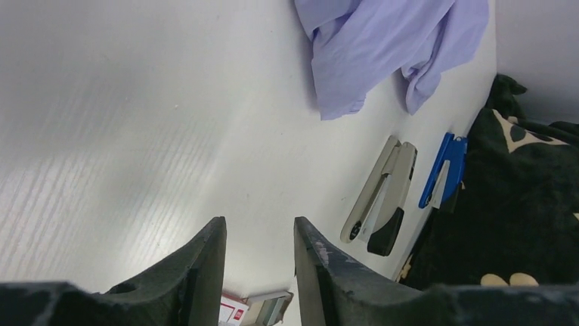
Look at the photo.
Prompt: Depth to the blue stapler at (441, 189), please. Report lengths in centimetres. Roughly is fine. Number only.
Response: 61

Prompt: Please tell me how long the blue stapler at (441, 189) is. Report lengths in centimetres. Roughly is fine. Number only.
Response: 14

